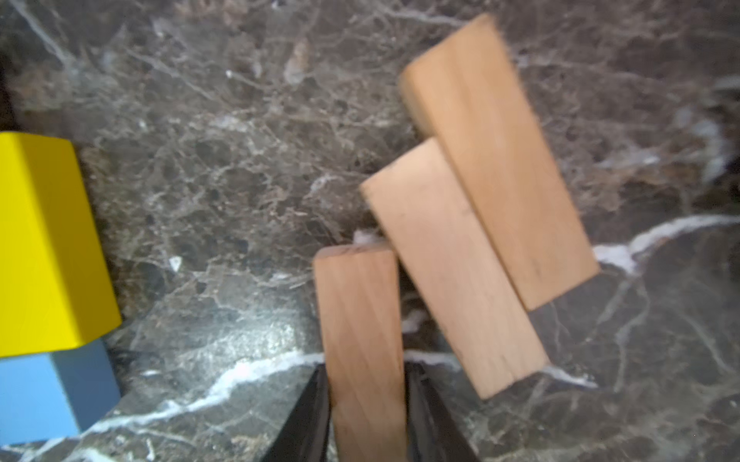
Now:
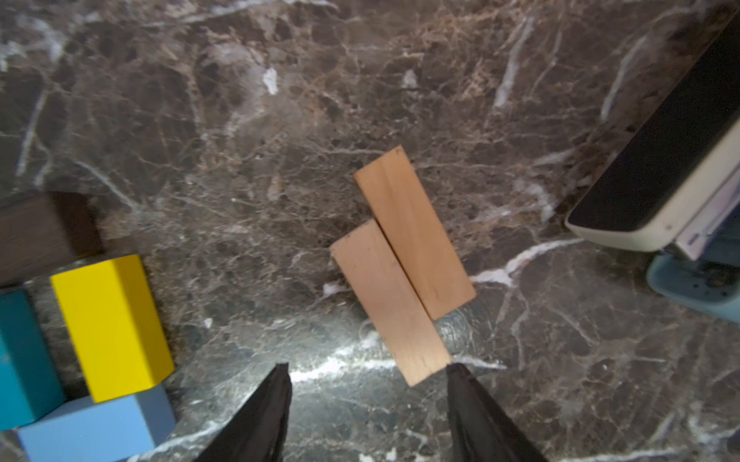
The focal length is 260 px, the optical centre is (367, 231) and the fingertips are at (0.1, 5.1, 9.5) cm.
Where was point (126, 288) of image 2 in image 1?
[39, 188]
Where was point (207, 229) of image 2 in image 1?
[184, 116]
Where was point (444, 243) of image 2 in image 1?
[557, 191]
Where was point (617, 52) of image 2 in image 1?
out of view
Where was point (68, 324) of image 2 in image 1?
out of view
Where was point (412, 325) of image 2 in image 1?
[490, 310]
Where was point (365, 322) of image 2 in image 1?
[409, 296]
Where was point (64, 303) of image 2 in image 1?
out of view
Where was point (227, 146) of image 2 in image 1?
out of view
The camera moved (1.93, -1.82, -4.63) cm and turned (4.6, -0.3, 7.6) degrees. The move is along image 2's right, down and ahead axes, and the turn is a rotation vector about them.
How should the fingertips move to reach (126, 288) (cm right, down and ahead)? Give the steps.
Match in image 1: (39, 188)
Lens distortion: small
Corrected for the turn = (39, 188) rotated by (-4.6, 0.3, -7.6) degrees = (42, 252)
Disparity in x = 42 - 126 = -84 px
Pixels from centre = 42 - 367 = -325 px
Depth = (focal length * move right - pixels from centre * move ahead) / disparity = (260 * 1.93 - (-325) * (-4.63)) / (-84) = (501.8 - 1504.75) / (-84) = -1002.95 / (-84) = 11.9 cm
Right of the camera: about -11.1 cm
Down from the camera: about 2.4 cm
From the fingertips = (right, down, depth) - fingertips = (-11.1, 2.4, 11.9) - (0.1, 5.1, 9.5) = (-11.2, -2.7, 2.4) cm
Between the fingers? no
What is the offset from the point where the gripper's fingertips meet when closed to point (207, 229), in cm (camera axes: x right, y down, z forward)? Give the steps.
Match in image 1: (184, 116)
Lens distortion: small, but non-square pixels can throw off triangulation
Depth by eye: about 13.1 cm
Right of the camera = (x - centre x) * depth / focal length = (207 - 367) * 13.1 / 260 = -8.1 cm
Down from the camera = (y - centre y) * depth / focal length = (229 - 231) * 13.1 / 260 = -0.1 cm
From the fingertips = (right, down, depth) - fingertips = (-8.1, -0.1, 13.1) - (0.1, 5.1, 9.5) = (-8.2, -5.2, 3.6) cm
Between the fingers? no
